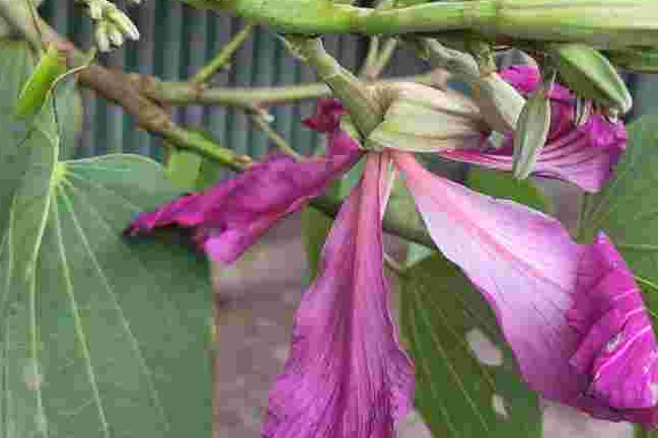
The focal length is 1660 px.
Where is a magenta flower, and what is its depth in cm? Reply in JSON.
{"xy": [367, 360], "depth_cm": 24.3}
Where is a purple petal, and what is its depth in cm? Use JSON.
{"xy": [339, 404], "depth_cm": 24.1}
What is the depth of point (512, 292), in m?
0.240
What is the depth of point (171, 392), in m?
0.264
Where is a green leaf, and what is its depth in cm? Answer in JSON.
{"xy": [467, 381], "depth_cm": 31.5}
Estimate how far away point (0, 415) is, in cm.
25.8
